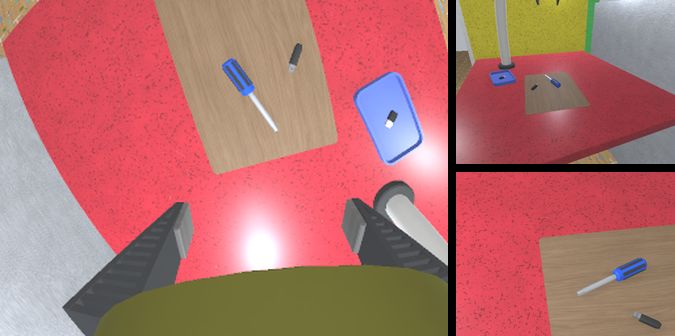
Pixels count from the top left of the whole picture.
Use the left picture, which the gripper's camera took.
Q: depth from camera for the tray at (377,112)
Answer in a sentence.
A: The camera is 14.4 inches from the tray at (377,112).
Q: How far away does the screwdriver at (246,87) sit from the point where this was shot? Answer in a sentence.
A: It's about 14.2 inches away.
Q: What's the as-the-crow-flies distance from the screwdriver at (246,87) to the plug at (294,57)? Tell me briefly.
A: Estimated: 3.4 inches.
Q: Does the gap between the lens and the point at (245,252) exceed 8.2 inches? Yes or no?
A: yes
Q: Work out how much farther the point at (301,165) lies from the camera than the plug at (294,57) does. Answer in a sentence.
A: The gap is 3.1 inches.
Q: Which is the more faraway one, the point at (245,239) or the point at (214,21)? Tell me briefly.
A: Probably the point at (245,239).
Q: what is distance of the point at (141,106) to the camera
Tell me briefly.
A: Roughly 16.2 inches from the viewpoint.
